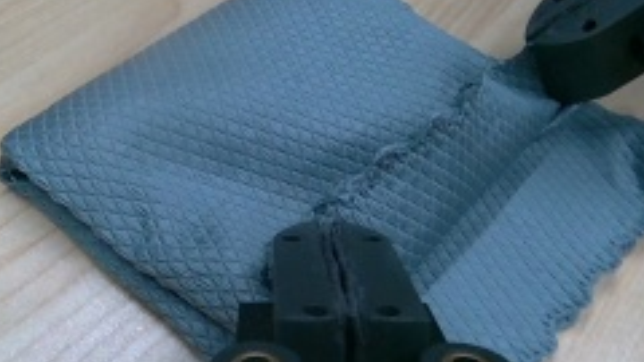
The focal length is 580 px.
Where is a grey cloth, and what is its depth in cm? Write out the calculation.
Location: (309, 111)
Edge pixels: (118, 67), (570, 319)
Size in pixels = √((570 - 118)² + (319 - 67)²) = 518 px
Physical size ≈ 10.7 cm
Distance from the camera = focal length × physical size / size in pixels = 580 × 10.7 / 518 = 12.0 cm
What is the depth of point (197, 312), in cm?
10.2
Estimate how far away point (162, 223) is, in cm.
10.1
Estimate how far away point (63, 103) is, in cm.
11.7
